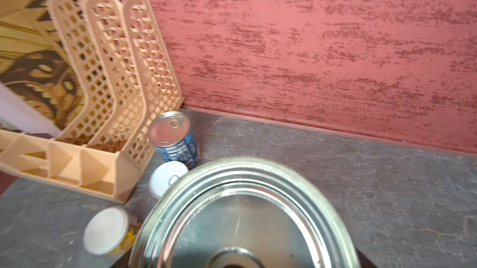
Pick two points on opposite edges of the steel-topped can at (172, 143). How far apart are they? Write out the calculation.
True span ≈ 7.5 cm
Edge pixels: (159, 153), (191, 130)
Span in pixels = √((191 − 159)² + (153 − 130)²) = 39 px
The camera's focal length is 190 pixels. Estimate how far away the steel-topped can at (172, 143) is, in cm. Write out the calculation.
Depth = focal length × true span ÷ span in pixels = 190 × 7.5 ÷ 39 = 36.5 cm
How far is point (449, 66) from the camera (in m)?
0.337
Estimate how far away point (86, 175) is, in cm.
38.8
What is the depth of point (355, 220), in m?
0.363
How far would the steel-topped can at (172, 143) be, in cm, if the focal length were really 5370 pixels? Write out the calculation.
Depth = focal length × true span ÷ span in pixels = 5370 × 7.5 ÷ 39 = 1032.7 cm
